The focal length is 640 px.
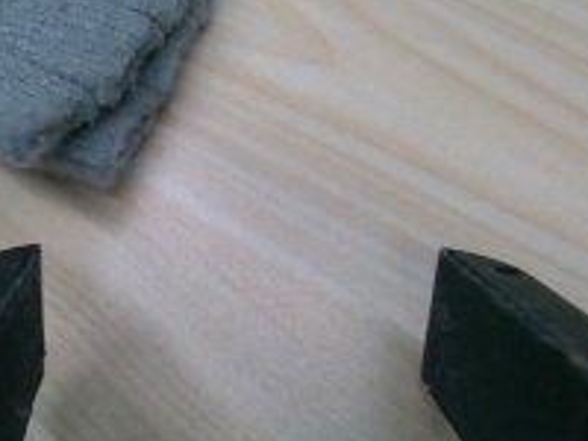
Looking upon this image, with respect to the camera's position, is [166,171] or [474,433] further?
[166,171]

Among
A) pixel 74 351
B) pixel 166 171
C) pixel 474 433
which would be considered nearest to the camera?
pixel 474 433

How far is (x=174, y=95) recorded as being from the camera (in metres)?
0.139

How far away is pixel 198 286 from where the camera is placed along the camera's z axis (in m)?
0.117

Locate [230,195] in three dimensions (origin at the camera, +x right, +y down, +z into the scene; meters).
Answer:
(-0.013, -0.005, 0.128)

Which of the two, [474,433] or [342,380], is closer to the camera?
[474,433]

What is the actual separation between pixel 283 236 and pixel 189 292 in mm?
21

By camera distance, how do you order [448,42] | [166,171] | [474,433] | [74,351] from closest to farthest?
[474,433] → [74,351] → [166,171] → [448,42]

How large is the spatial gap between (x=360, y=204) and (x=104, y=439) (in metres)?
0.065

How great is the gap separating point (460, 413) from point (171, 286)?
54mm

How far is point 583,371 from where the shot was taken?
67mm

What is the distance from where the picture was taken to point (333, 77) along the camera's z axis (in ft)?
0.476

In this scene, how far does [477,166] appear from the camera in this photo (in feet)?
0.450

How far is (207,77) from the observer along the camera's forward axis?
14.2 centimetres

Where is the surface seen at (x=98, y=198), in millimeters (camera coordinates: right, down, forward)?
(-39, -5, 124)

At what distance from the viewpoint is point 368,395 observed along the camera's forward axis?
11.1 centimetres

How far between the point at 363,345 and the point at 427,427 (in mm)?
17

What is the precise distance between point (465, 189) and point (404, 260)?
21 millimetres

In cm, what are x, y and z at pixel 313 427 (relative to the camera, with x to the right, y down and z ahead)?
(0.3, 3.4, 10.7)

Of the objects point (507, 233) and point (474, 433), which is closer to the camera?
point (474, 433)

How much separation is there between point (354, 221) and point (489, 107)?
0.041m

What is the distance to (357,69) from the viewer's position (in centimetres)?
14.7

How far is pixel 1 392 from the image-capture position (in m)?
0.069
